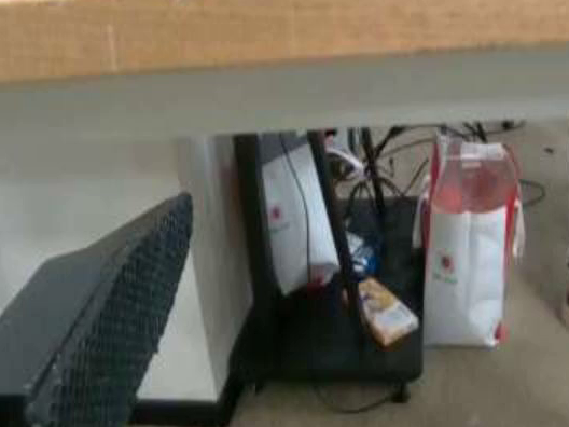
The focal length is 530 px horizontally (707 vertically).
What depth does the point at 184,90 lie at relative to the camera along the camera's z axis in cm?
17.1

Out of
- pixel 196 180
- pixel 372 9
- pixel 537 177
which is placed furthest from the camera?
pixel 537 177

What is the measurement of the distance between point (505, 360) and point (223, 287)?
63.1 cm

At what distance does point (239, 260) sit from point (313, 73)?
3.484ft

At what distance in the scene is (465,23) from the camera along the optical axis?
0.421 feet

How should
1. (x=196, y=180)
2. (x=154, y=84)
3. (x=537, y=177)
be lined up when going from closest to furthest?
1. (x=154, y=84)
2. (x=196, y=180)
3. (x=537, y=177)

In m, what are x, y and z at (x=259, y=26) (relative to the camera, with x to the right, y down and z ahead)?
(-0.007, -0.038, 0.144)

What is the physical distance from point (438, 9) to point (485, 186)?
3.511ft

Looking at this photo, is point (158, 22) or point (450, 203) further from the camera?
point (450, 203)

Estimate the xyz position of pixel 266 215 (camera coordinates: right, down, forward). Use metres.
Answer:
(-0.035, 0.003, 1.109)

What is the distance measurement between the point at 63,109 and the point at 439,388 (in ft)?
3.392

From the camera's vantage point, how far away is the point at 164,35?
6.02 inches

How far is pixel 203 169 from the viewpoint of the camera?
1.045m

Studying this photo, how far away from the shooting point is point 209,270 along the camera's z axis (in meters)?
1.075

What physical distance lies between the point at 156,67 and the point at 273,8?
0.127 ft

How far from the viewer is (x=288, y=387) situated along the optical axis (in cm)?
117.1

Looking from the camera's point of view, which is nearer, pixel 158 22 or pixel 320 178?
pixel 158 22

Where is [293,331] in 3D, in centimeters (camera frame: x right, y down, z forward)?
(2.2, 19.9, 118.5)

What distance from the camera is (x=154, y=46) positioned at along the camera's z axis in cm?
15.5

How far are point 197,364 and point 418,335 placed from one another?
460 mm

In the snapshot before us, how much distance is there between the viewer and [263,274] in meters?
1.123

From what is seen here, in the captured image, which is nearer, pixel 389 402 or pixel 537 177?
pixel 389 402

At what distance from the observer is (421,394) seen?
1086mm
